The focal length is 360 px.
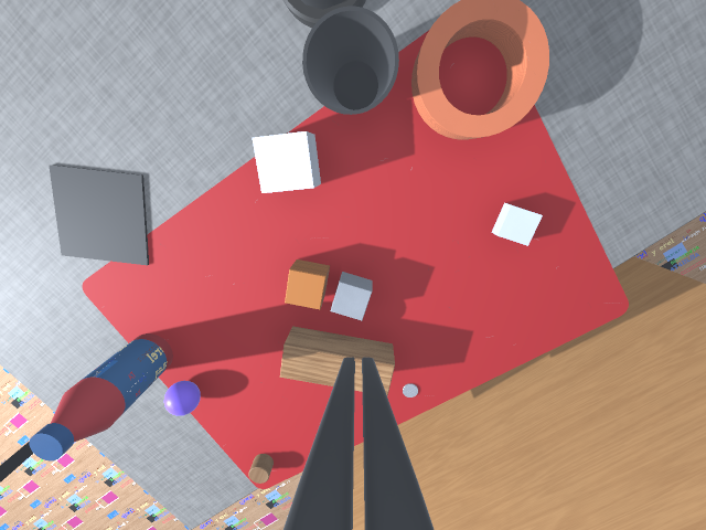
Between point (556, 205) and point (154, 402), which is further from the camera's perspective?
point (154, 402)

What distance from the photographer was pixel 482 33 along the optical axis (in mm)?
340

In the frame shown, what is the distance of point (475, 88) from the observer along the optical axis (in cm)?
36.5

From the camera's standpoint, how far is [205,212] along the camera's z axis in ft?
1.364

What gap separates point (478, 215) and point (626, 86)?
0.608ft

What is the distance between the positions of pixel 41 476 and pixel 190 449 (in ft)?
6.621

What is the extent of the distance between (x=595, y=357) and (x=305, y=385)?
59.2 centimetres

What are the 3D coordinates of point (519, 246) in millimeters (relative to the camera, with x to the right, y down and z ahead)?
(189, -21, 409)

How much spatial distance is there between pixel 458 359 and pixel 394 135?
0.923 ft

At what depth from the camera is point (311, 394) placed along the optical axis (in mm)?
480

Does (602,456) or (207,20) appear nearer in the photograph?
(207,20)

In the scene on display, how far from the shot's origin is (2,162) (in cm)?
41.1

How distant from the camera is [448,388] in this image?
1.531 ft

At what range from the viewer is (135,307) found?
45.6 centimetres

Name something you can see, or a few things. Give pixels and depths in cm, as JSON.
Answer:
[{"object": "cup", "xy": [350, 60], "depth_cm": 35.6}, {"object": "coin", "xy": [409, 390], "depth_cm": 46.8}, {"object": "block", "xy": [307, 284], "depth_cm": 39.2}]

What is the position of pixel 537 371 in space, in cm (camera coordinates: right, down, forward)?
(40.0, 23.0, 77.8)

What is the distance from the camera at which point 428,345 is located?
45.0 centimetres

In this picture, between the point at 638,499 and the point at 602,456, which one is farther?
the point at 602,456
